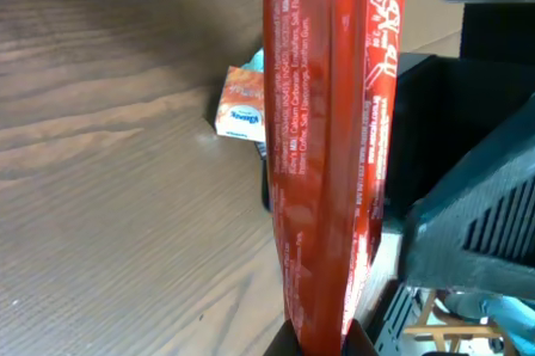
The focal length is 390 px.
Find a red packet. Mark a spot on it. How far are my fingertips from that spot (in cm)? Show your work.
Where the fingertips would meet: at (310, 340), depth ~ 9.5 cm
Red packet: at (331, 28), depth ~ 6.7 cm
Forward = object depth - fingertip depth = 6.7 - 9.5 = -2.8 cm
Right of the fingertips ~ 0.4 cm
Down from the fingertips ~ -6.4 cm
Straight-line distance = sqrt(forward**2 + right**2 + down**2) = sqrt((-2.8)**2 + 0.4**2 + (-6.4)**2) = 7.0 cm
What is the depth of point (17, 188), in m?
0.264
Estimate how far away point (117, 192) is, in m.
0.319
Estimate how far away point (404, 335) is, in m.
0.611
